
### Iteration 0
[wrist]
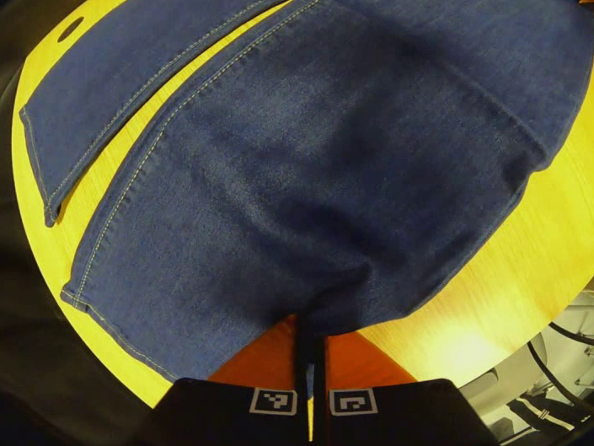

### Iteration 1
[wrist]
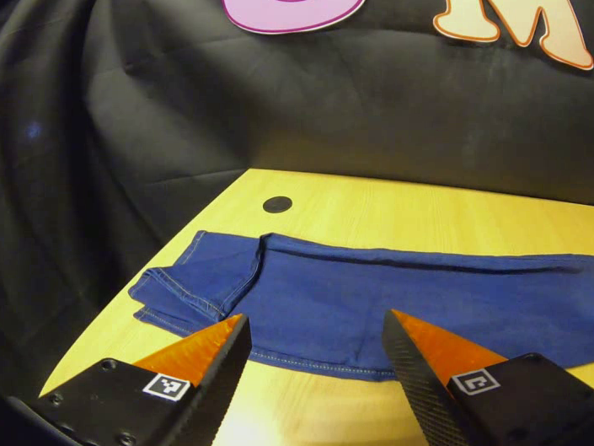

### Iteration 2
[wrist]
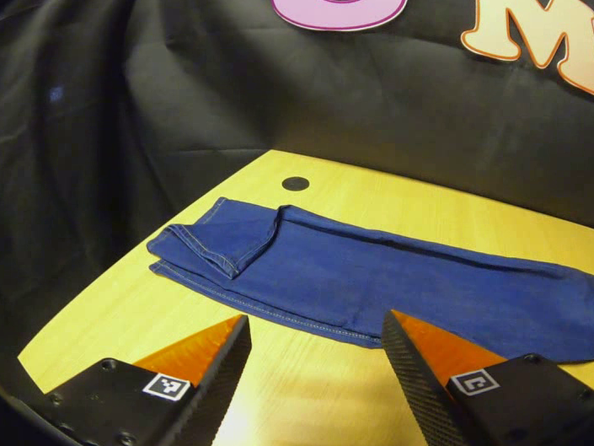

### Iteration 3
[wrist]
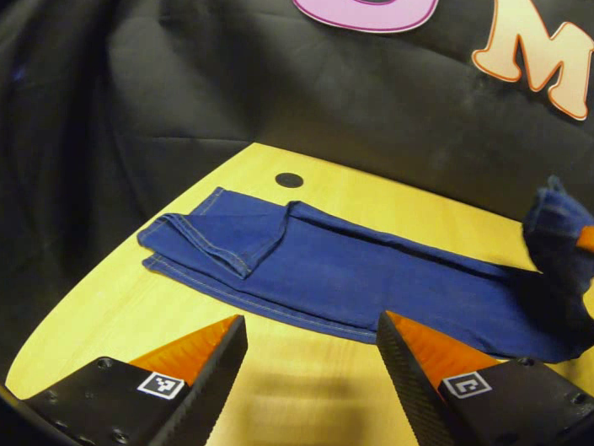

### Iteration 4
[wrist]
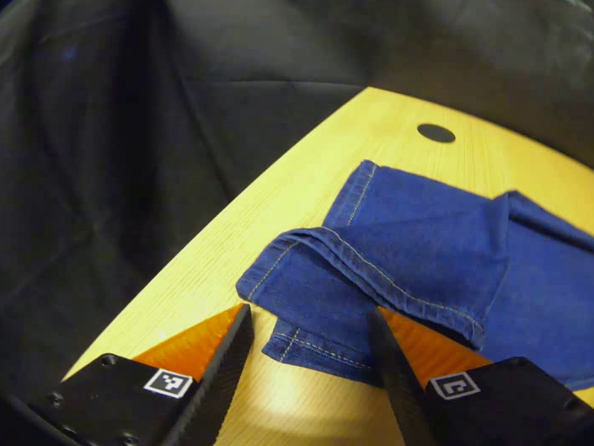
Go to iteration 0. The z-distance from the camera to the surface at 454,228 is 11.5 cm.
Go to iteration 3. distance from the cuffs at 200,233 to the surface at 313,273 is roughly 15.2 cm
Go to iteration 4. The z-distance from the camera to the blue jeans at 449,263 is 15.6 cm.
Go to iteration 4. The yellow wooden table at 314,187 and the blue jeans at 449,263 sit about 12.5 cm from each other.
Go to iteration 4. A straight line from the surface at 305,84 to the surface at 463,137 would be 30.8 cm long.
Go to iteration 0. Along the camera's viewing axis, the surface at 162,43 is 14.1 cm out.
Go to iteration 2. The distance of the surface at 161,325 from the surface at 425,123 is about 56.0 cm.
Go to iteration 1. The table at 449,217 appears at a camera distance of 41.5 cm.
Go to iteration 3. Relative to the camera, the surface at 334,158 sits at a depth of 59.4 cm.
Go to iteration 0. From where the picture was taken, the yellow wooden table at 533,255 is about 10.9 cm away.
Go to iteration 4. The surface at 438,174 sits 24.3 cm from the camera.
